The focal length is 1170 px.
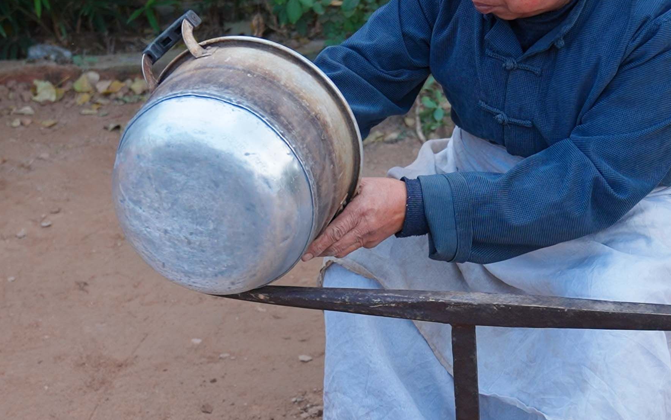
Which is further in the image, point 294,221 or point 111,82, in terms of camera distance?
point 111,82

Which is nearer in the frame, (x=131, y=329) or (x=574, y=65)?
(x=574, y=65)

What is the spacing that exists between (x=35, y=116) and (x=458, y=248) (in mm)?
3428

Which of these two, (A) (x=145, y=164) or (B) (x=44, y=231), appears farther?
(B) (x=44, y=231)

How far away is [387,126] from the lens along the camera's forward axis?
480 centimetres

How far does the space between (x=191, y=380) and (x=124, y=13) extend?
2830 mm

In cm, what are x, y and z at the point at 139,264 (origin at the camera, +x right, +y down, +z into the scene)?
(-64, 18, 390)

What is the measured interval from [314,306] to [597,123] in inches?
24.1

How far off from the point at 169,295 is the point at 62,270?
0.42 meters

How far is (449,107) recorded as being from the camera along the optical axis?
4.67m

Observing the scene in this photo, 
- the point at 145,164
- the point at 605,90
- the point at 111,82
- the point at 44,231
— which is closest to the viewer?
the point at 145,164

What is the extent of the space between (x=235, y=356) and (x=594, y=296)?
1.50m

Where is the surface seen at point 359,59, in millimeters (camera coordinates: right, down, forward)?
(52, -322, 2504)

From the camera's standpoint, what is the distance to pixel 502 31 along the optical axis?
7.45 feet

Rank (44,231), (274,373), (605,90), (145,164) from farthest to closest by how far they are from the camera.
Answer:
(44,231) > (274,373) > (605,90) > (145,164)

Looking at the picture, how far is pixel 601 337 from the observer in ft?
6.84

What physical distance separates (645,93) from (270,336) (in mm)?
1693

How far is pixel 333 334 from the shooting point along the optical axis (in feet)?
8.12

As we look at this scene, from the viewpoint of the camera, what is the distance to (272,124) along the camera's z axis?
177 centimetres

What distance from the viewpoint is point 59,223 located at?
4219 millimetres

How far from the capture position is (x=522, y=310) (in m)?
1.86

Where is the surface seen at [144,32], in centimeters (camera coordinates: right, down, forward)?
(-91, -85, 570)

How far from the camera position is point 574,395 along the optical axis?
6.91 ft
